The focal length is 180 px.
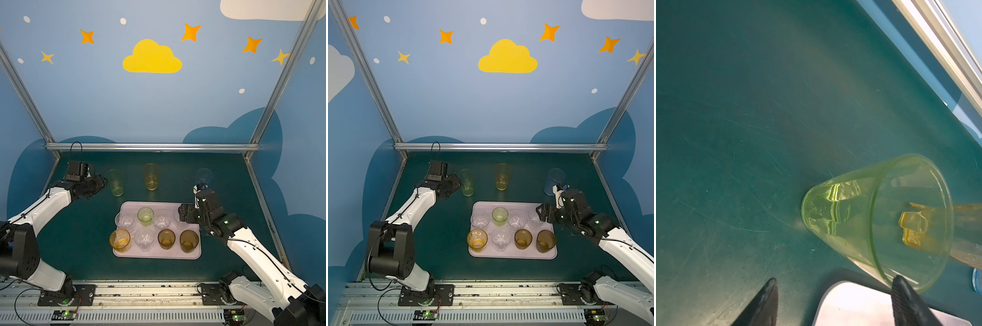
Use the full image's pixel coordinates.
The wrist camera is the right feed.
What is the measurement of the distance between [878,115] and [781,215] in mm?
200

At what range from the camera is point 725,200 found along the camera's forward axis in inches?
7.54

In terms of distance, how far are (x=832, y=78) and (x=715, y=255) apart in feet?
0.780

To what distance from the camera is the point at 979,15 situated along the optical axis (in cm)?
24.5

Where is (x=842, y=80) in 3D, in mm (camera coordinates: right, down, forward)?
(35, -110, 266)

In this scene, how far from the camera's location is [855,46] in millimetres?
281

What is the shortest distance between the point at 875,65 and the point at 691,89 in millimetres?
248

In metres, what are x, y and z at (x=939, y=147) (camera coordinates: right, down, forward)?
(0.245, -0.029, 0.351)

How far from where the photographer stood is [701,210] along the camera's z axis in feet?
0.601

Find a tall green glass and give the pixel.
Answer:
(877, 220)

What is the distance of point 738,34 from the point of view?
214mm

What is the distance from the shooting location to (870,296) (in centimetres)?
24.5

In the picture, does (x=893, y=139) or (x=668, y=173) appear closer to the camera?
(x=668, y=173)

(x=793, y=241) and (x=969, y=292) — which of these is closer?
(x=793, y=241)

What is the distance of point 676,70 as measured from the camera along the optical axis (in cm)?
18.8

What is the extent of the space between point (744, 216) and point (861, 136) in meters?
0.181

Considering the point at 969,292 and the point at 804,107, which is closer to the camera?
the point at 804,107

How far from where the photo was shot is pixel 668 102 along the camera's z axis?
0.182 metres
